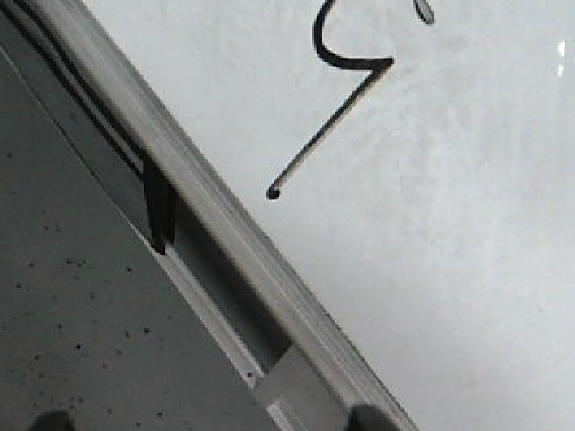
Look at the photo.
Input: Tell me whether the point at (574, 370) is closer to the camera than the point at (154, 95). Yes or no?
Output: Yes
Input: 0.8m: is the point at (218, 410) farther than that from the camera? Yes or no?
Output: Yes
Input: Farther one, the point at (138, 406) or the point at (458, 197)?
Output: point at (138, 406)
Input: does the point at (457, 366) exceed 0.1m in distance from the camera
Yes or no?
Output: Yes
Input: Taking 0.13m as the threshold, is the point at (410, 374) beyond it from the camera? Yes or no?
Output: Yes
Input: Please determine how far apart the point at (218, 410) and the point at (574, 370) are. In m, please. Just the number.
Output: 0.874
